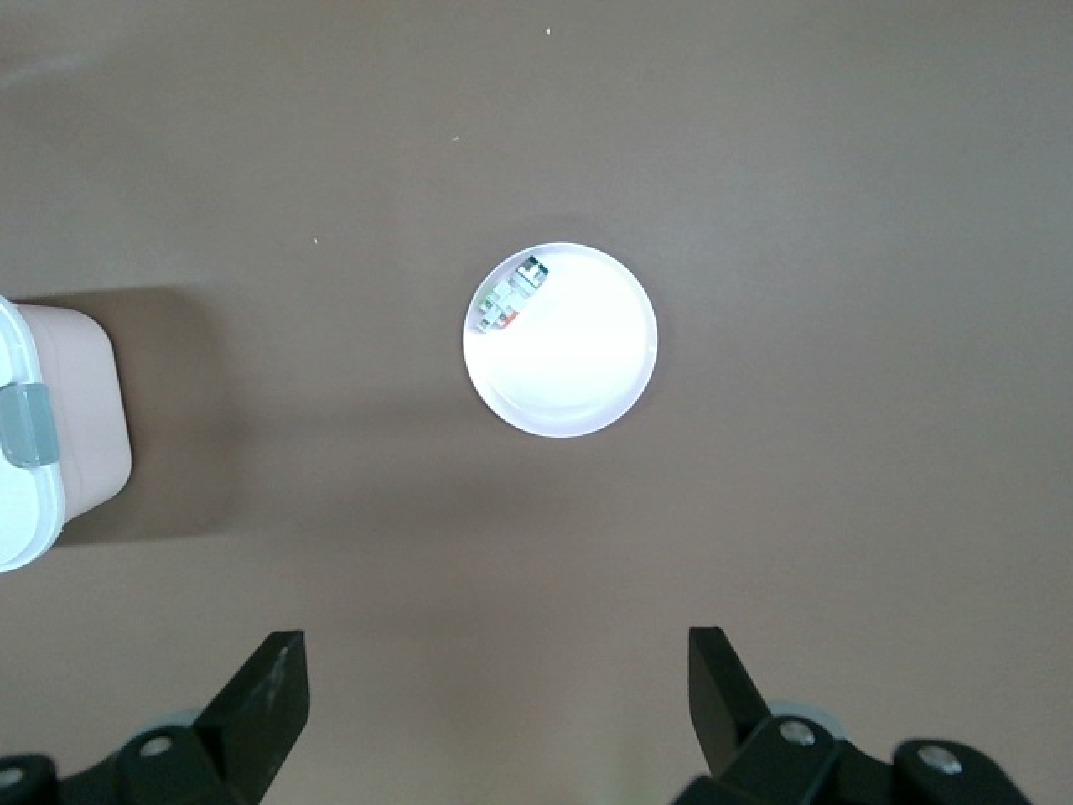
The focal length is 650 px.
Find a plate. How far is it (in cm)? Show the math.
Location: (572, 361)
Edge pixels: (463, 340), (656, 340)
Size in pixels = 656 - 463 = 193 px
Real size ≈ 18.4 cm
Distance = focal length · real size / size in pixels = 650 · 18.4 / 193 = 62.0 cm
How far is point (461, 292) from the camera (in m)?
0.633
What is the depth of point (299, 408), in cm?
65.4
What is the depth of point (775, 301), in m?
0.622
